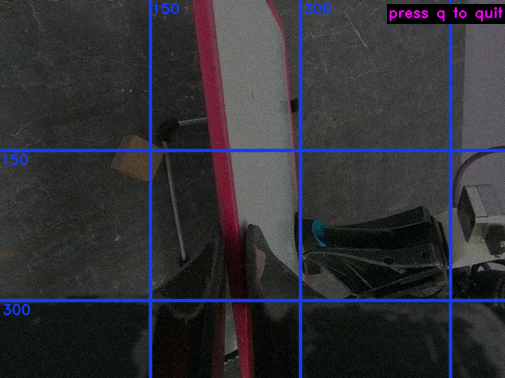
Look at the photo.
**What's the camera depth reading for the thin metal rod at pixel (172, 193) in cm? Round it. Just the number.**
33

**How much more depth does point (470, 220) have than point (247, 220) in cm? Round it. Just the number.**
17

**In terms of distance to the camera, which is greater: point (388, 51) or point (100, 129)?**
point (388, 51)

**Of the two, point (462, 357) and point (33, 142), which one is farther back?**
point (33, 142)

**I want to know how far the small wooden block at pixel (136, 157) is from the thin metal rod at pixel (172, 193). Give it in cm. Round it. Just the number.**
6

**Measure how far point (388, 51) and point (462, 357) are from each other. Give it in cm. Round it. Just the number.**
59

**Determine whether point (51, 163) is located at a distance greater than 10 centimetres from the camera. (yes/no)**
Yes.

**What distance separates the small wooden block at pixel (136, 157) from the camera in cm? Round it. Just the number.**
28

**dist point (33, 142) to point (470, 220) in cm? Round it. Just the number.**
37

